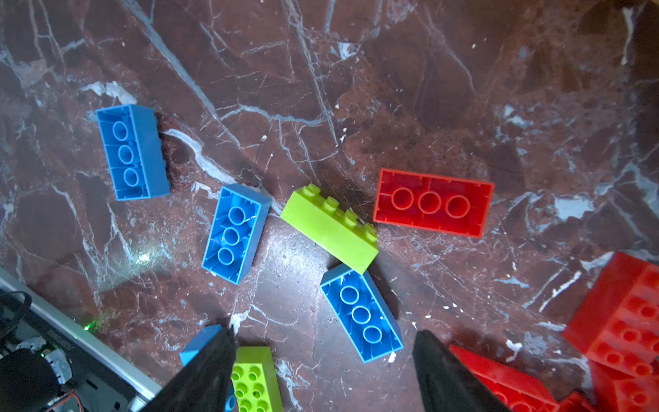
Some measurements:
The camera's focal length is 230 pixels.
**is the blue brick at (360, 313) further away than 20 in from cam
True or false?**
false

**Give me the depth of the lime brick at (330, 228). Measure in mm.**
Maybe 147 mm.

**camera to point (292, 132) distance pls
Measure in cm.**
Around 17.1 cm.

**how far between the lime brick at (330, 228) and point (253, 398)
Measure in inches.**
My estimate is 6.4 in.

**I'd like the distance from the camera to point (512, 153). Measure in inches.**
Point (512, 153) sits about 5.8 in away.

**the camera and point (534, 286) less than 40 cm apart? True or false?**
true

